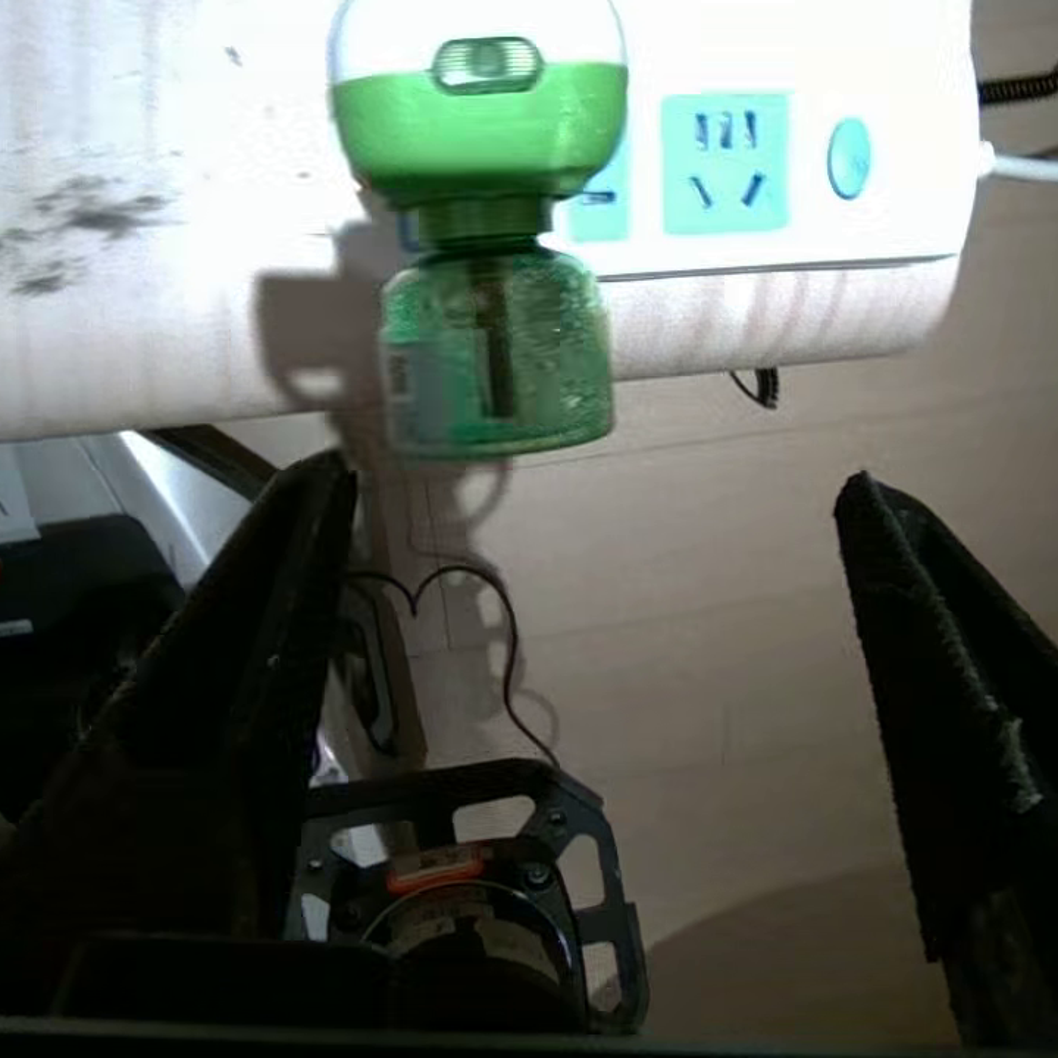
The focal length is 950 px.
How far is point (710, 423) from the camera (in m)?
1.088
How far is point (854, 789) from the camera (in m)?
1.254
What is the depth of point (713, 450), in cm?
109.7
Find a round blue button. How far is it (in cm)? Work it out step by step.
Position in the image: (848, 149)
Edge pixels: (850, 118), (850, 199)
Size in pixels = 199 - 118 = 81 px
True size: about 2.1 cm
Distance = focal length * true size / size in pixels = 950 * 2.1 / 81 = 24.6 cm
